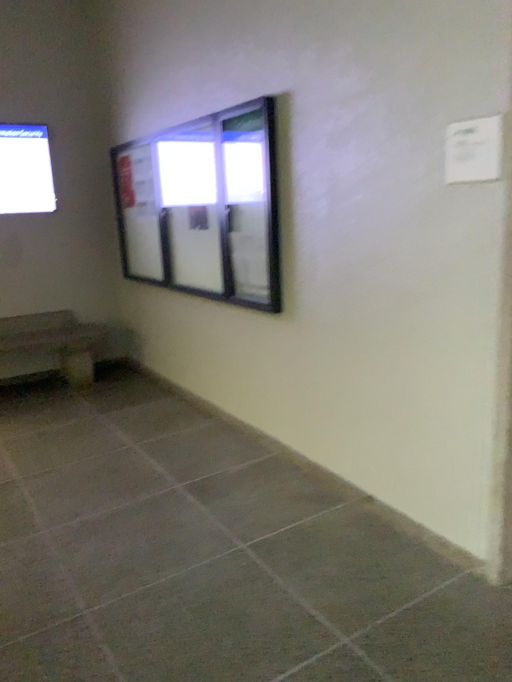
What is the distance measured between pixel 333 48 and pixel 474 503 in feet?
6.60

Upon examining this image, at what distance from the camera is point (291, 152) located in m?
2.87

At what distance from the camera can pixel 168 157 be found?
409 cm

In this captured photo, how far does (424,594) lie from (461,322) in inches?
40.3

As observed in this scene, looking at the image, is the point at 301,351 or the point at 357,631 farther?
the point at 301,351

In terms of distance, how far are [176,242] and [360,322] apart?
6.63ft

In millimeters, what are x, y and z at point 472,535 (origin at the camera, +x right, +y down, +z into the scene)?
(855, 796, 2230)

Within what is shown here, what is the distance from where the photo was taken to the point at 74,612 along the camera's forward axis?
83.0 inches

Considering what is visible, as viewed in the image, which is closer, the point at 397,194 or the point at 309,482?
the point at 397,194

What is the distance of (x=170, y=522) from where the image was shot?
8.79 ft

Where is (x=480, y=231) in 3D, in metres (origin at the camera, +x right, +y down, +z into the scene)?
(0.79, -0.36, 2.00)

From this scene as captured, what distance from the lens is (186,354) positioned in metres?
4.37

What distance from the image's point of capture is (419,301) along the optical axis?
2.30 meters

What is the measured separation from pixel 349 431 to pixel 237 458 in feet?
2.66

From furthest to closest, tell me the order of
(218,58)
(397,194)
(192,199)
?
(192,199) > (218,58) > (397,194)

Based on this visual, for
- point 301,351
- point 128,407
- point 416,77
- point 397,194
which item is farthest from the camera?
point 128,407

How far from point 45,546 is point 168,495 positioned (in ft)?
2.10

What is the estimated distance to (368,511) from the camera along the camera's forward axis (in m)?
2.69

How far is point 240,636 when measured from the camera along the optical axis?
1954 mm

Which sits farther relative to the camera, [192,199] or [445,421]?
[192,199]

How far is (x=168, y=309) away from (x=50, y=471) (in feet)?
5.58

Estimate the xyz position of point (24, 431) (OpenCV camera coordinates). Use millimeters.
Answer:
(-1586, 675, 3891)

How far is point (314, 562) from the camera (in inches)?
91.7
